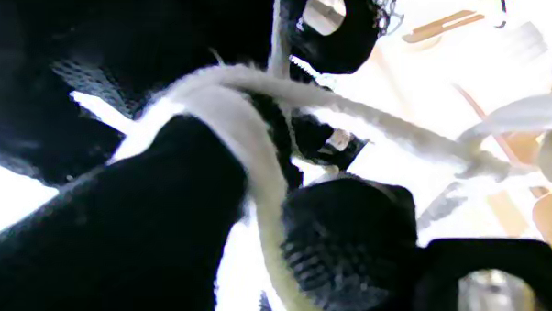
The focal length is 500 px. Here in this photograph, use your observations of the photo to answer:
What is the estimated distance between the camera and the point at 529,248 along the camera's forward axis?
2.68 inches

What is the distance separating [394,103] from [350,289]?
18.72 inches

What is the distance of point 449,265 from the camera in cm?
6.8

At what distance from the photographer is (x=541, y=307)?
0.060 m

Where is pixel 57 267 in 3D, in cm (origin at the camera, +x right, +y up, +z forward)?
(-2.4, -1.3, 6.4)

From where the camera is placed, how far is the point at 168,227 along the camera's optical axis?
73 mm

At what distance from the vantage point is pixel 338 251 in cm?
7.1

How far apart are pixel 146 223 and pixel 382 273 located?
3.3 cm

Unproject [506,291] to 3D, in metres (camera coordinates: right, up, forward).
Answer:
(0.031, -0.018, 0.063)

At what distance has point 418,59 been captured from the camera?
1.727 feet

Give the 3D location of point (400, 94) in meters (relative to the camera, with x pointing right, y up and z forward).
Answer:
(0.135, 0.066, 0.526)

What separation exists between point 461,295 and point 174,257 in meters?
0.039

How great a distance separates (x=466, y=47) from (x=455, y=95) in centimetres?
5.7

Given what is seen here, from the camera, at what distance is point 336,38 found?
14.7 cm

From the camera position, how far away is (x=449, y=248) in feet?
0.233

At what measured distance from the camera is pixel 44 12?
0.431ft

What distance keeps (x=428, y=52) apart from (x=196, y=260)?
0.498 m
